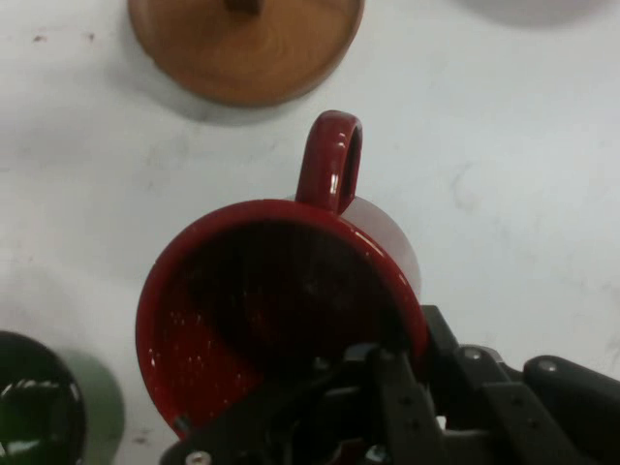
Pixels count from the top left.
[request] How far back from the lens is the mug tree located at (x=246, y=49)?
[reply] Roughly 379mm.
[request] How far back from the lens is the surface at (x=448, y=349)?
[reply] Roughly 147mm.
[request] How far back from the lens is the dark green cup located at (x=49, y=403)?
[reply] Roughly 323mm.
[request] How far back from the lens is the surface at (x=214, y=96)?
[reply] Roughly 374mm.
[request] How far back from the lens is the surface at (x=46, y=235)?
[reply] Roughly 360mm.
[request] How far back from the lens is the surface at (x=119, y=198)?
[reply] Roughly 365mm.
